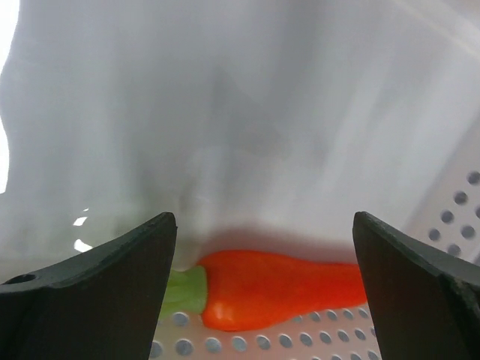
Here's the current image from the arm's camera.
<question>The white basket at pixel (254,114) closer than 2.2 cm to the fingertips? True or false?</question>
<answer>False.</answer>
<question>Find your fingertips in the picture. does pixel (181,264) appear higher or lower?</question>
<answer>Lower.</answer>
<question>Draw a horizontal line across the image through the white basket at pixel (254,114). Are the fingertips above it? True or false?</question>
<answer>False.</answer>
